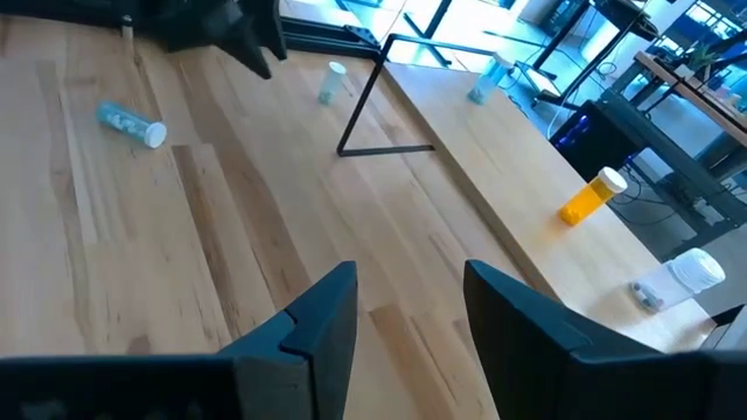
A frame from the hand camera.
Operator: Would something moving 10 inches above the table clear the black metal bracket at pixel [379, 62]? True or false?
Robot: true
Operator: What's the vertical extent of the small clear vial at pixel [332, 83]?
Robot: Its top is 2.3 inches up.
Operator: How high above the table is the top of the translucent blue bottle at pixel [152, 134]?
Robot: Its top is 0.8 inches up.
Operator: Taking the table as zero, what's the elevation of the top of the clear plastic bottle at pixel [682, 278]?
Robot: Its top is 8.1 inches up.
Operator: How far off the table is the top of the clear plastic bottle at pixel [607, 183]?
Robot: It reaches 8.1 inches.
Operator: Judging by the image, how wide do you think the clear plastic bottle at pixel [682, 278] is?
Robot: The clear plastic bottle at pixel [682, 278]: about 1.3 inches.
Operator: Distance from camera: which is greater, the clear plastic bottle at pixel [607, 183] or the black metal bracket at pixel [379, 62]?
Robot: The black metal bracket lies farther out.
